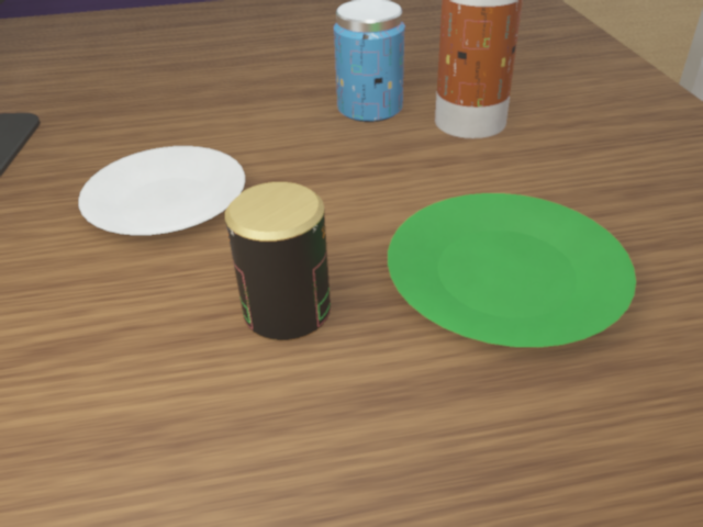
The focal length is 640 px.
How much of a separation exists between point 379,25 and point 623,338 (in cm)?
44.2

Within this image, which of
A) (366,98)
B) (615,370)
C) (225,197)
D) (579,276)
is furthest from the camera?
(366,98)

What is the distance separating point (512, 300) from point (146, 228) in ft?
1.174

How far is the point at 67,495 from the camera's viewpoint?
421 mm

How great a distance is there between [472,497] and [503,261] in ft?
0.788

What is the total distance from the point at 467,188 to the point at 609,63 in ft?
1.350

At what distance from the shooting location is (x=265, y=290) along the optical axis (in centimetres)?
48.4

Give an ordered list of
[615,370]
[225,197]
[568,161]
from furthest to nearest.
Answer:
1. [568,161]
2. [225,197]
3. [615,370]

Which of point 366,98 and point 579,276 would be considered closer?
point 579,276

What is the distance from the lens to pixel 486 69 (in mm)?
723

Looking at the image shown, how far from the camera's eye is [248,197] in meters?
0.489

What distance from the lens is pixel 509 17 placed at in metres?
0.693

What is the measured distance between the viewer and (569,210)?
2.048 ft

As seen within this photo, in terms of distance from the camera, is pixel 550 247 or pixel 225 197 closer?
pixel 550 247

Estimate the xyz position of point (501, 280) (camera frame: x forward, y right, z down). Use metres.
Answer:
(0.567, 0.132, 0.015)

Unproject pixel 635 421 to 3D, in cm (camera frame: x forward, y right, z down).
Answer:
(45.3, 20.0, 11.1)

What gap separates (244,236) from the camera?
0.458 metres

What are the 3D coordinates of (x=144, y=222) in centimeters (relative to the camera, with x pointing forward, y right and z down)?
(65.2, -21.0, -4.2)

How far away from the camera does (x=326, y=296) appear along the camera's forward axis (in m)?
0.522

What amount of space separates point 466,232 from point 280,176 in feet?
0.739

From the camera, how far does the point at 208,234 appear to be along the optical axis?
2.100 ft

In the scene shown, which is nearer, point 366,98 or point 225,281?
point 225,281

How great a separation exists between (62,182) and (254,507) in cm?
47.8
